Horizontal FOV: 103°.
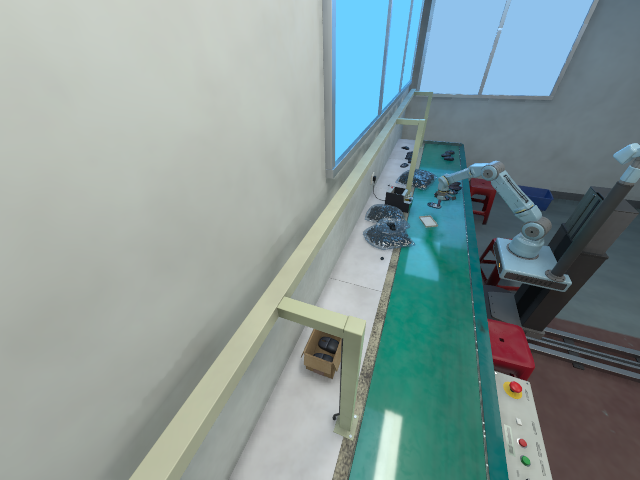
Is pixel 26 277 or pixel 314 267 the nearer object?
pixel 26 277

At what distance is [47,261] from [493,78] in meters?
4.191

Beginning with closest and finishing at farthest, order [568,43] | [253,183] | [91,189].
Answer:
[91,189]
[253,183]
[568,43]

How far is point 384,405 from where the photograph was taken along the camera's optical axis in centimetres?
95.5

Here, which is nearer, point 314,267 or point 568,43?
point 314,267

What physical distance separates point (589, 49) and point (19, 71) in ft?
14.363

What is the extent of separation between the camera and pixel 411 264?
154.5cm

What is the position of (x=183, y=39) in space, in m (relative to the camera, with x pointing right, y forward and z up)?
(-0.203, 0.377, 0.298)

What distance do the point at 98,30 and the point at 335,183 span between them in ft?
3.264

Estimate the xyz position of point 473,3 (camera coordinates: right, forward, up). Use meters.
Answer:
(1.685, 2.785, 2.596)

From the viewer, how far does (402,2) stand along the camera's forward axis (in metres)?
1.777

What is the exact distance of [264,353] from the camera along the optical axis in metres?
0.867

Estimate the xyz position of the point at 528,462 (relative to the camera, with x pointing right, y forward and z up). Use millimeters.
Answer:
(676, 823, -722)

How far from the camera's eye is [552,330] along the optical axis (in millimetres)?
1941

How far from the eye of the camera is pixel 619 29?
253.3 centimetres

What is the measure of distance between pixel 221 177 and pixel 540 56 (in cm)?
401.8

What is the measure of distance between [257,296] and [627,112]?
4482 millimetres

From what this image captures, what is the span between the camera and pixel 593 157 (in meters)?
3.171

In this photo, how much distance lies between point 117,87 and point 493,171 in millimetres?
1727

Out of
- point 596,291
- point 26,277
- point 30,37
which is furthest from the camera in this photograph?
point 596,291

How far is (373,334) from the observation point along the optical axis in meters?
1.183

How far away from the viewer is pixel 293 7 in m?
0.616
